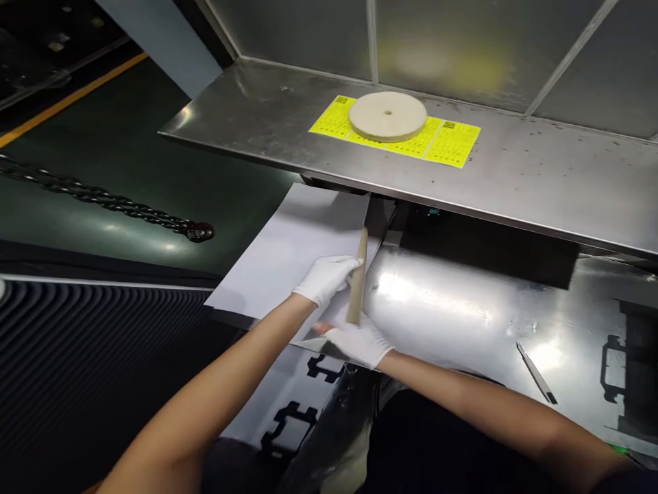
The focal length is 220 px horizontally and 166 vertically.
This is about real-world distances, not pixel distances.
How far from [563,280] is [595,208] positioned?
20.17 inches

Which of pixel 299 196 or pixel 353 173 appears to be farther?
pixel 299 196

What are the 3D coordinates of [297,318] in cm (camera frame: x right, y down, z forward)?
(-4.1, 13.8, 36.1)

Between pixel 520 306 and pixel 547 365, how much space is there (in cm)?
18.4

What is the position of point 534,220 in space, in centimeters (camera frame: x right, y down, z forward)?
(21.8, -3.8, 19.0)

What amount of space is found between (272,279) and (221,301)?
13.4cm

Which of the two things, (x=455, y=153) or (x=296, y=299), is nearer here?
(x=455, y=153)

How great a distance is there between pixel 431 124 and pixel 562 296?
669 millimetres

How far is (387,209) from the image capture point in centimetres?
63.5

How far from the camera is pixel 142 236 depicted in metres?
2.078

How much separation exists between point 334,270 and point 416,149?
0.264 meters

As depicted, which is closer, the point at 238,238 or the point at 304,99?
the point at 304,99

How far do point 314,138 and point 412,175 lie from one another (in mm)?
141

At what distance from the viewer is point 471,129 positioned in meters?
0.244

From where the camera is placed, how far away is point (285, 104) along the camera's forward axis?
33.2cm

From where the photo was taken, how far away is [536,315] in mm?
461

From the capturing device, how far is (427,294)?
55.4 cm

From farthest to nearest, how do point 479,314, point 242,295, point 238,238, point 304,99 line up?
point 238,238
point 242,295
point 479,314
point 304,99

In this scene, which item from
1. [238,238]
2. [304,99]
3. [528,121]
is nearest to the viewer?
[528,121]

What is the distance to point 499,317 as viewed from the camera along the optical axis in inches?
19.15

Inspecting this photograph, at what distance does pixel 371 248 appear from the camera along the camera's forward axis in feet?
1.919

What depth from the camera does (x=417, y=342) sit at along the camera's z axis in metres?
0.528

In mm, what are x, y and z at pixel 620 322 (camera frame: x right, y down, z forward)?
(757, 270, 395)
